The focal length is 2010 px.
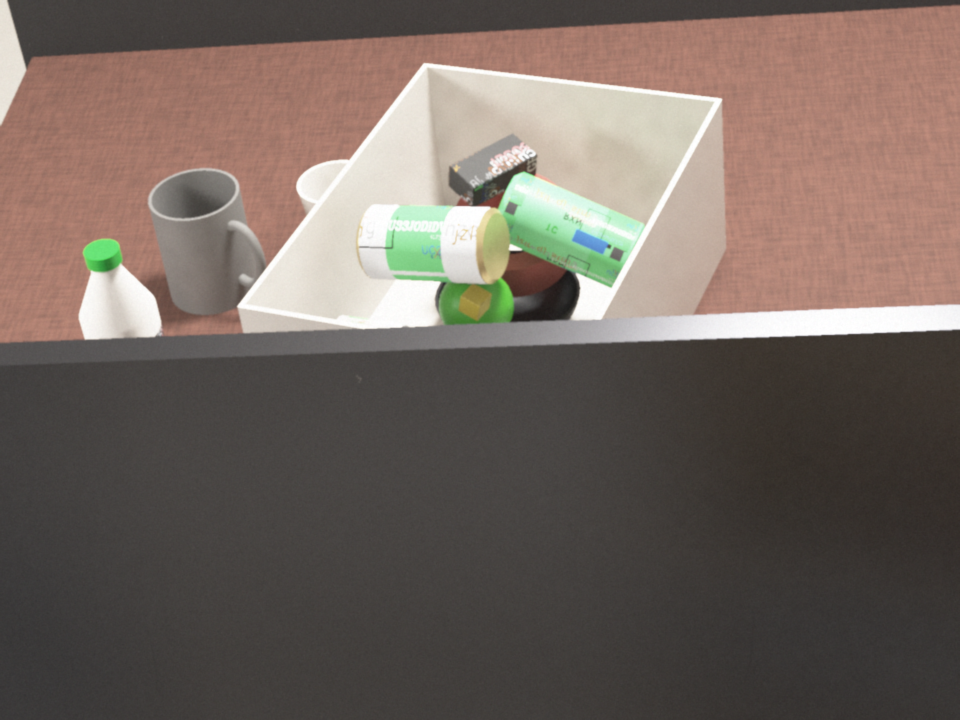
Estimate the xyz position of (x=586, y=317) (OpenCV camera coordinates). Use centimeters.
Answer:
(10.0, -4.0, 189.0)

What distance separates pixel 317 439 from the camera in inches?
43.03

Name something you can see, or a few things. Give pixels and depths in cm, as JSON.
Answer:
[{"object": "block", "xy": [475, 302], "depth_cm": 173.7}, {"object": "can", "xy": [433, 243], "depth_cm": 172.5}]

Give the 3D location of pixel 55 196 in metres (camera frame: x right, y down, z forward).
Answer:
(-0.455, -0.175, 2.152)

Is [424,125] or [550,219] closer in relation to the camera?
[550,219]

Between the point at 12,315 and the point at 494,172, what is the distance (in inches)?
20.26

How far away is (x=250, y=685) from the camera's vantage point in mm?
1224

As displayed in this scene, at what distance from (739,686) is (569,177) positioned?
0.863 meters

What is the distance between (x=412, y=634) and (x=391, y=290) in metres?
0.804

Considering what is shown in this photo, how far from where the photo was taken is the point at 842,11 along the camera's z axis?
2.288 m

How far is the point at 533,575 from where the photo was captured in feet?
3.767

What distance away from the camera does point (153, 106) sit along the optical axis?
227.9 centimetres

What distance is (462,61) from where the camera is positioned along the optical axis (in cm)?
228.7

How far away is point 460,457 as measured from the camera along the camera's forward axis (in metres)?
1.094

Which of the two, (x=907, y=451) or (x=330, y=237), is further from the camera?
(x=330, y=237)

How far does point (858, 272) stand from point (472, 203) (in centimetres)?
37.6

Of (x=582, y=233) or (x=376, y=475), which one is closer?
(x=376, y=475)

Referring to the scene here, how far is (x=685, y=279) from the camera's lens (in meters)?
1.836
